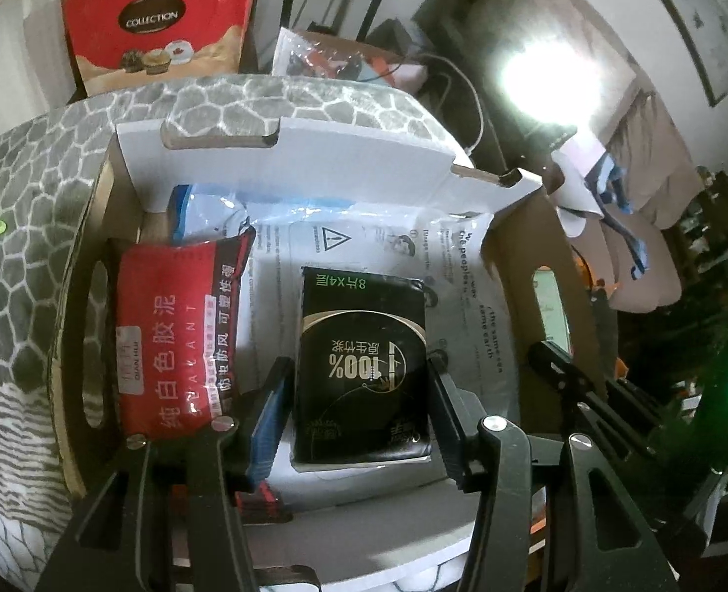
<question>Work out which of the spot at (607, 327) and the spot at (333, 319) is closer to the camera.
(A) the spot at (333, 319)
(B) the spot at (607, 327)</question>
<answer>(A)</answer>
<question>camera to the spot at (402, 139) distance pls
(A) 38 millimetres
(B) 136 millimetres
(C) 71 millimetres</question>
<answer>(B)</answer>
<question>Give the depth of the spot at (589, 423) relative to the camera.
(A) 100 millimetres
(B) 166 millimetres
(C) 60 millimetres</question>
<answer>(A)</answer>
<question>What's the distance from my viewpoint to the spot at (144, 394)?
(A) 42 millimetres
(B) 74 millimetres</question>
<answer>(B)</answer>
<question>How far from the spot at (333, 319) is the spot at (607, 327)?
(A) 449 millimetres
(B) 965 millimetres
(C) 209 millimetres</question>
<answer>(A)</answer>
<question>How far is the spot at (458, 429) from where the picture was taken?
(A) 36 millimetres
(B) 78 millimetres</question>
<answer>(B)</answer>
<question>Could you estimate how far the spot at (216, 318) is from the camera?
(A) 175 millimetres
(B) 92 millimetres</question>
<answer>(B)</answer>
